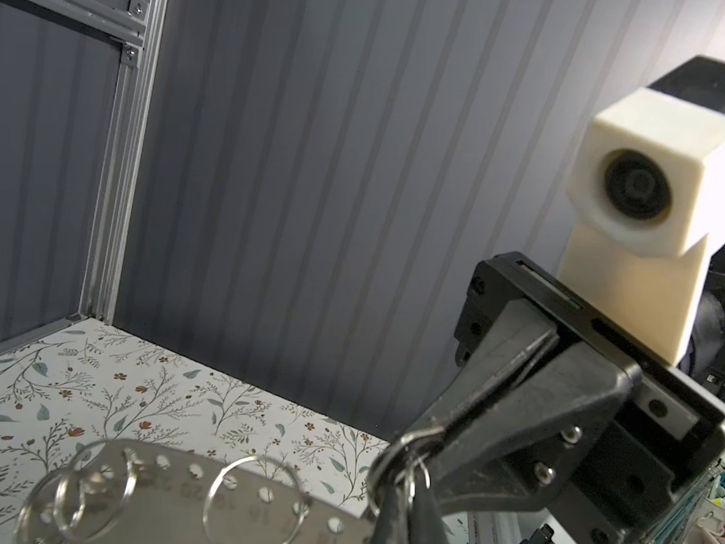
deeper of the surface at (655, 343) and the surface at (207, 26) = surface at (207, 26)
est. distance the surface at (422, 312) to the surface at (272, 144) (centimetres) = 36.4
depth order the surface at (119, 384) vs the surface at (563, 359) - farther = surface at (119, 384)
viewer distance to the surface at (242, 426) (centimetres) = 64.6
